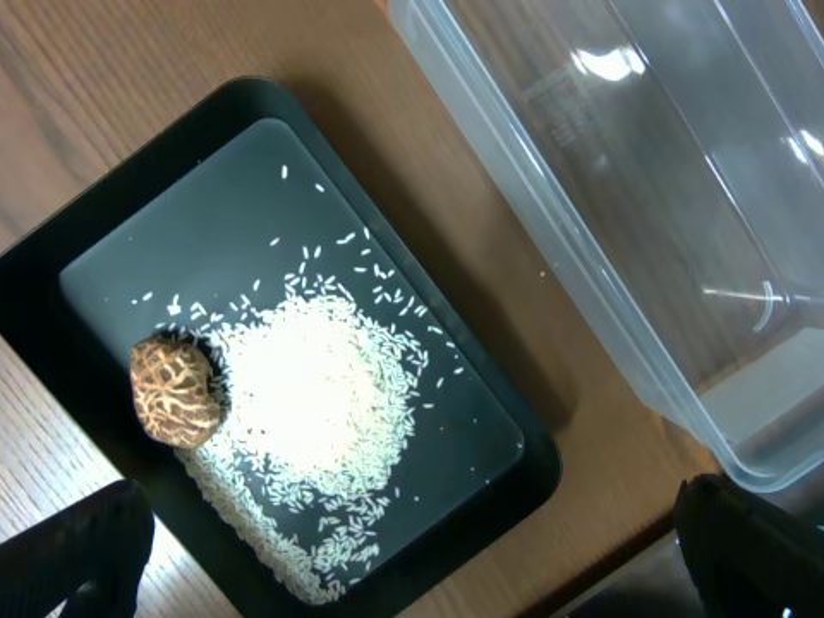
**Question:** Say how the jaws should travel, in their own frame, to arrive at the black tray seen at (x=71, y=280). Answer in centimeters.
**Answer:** 19.5 left, 5.0 down and 21.6 forward

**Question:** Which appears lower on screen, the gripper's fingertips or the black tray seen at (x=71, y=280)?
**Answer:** the gripper's fingertips

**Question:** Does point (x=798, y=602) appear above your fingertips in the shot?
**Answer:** no

